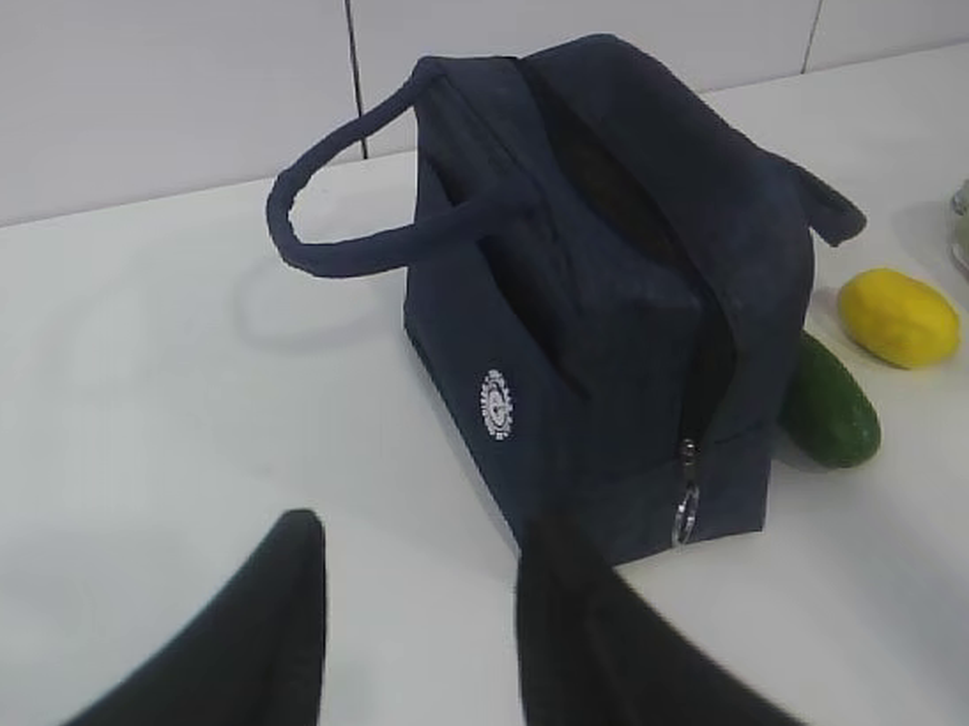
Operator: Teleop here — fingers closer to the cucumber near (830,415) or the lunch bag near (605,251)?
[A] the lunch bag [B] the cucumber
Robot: [A]
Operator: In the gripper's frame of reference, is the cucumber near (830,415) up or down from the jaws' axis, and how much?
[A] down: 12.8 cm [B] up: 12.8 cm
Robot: [A]
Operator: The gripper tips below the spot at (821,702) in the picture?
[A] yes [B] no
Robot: [B]
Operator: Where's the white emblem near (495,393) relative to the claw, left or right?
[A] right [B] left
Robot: [A]
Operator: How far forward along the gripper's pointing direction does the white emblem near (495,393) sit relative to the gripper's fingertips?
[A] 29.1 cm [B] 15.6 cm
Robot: [A]
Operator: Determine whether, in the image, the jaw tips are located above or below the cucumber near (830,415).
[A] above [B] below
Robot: [B]
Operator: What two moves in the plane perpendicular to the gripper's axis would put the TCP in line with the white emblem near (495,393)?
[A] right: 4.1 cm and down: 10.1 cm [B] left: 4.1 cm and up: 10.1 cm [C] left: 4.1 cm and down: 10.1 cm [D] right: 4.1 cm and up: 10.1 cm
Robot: [A]
